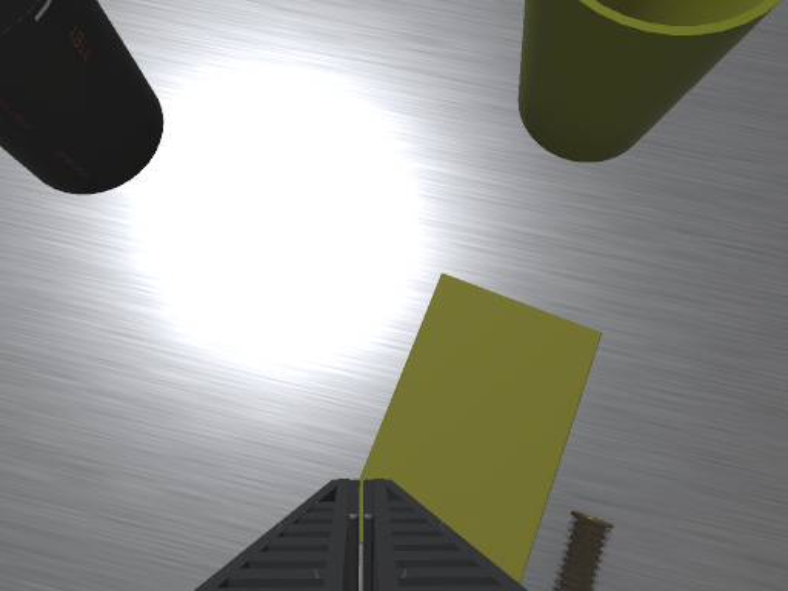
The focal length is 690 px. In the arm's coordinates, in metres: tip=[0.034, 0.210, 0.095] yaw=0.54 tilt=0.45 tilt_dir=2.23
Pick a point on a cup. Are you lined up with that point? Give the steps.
Cup: pixel (619, 66)
Spot straight below the gripper: (375, 508)
Error right in the picture ≈ 0.078 m
Error up in the picture ≈ 0.134 m
Picture right, in the arm's axes = (cos(yaw), sin(yaw)) = (cos(0.54), sin(0.54)) = (0.858, 0.514)
Picture up, in the arm's axes = (-sin(yaw), cos(yaw)) = (-0.514, 0.858)
Move = error right · picture right + error up · picture up = 0.078 · (0.858, 0.514) + 0.134 · (-0.514, 0.858) = (-0.002, 0.155) m
Target = tip + move = (0.034, 0.210) + (-0.002, 0.155) = (0.032, 0.365) m
Distance to move = √((-0.002)² + 0.155²) = 0.155 m
Lined up (within 0.02 m)? 0.155 ≥ 0.02, so no
